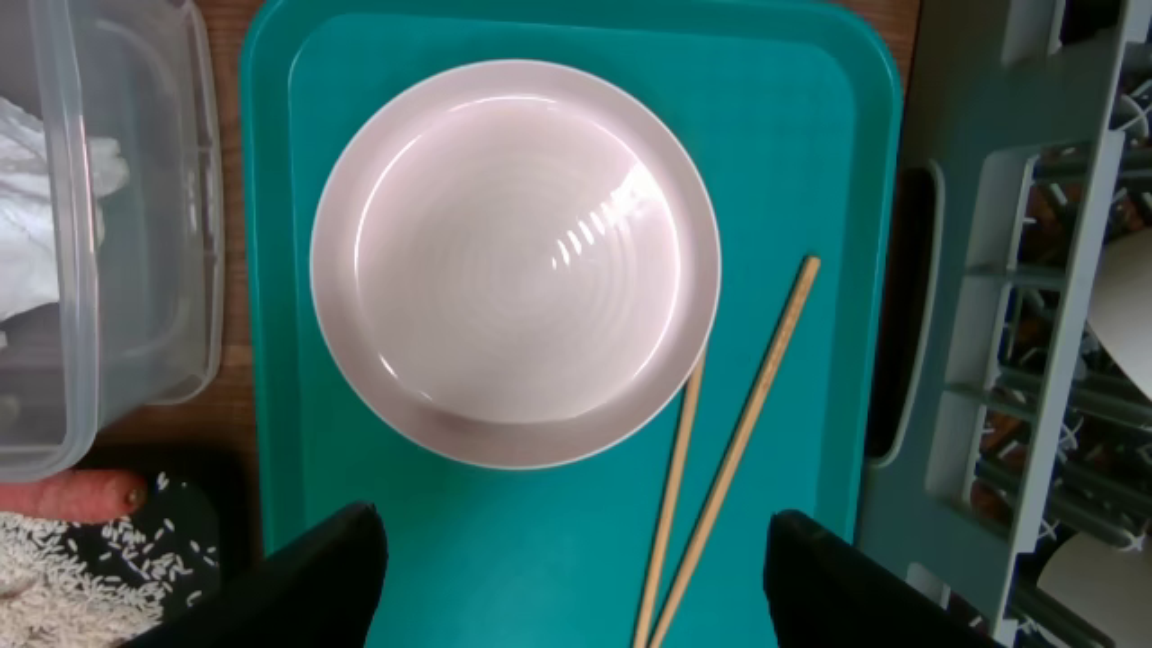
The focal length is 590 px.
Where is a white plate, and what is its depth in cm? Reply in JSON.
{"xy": [517, 243], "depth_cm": 28.0}
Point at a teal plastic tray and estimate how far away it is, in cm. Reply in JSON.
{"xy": [765, 78], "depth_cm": 28.4}
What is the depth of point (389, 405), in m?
0.275
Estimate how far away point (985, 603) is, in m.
0.237
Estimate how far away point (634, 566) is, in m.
0.318
